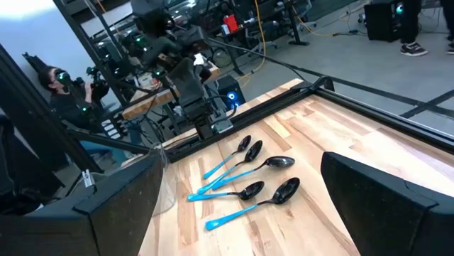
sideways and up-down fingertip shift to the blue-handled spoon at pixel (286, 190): 0.104 m right; 0.206 m down.
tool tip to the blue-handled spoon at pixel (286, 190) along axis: 0.269 m.
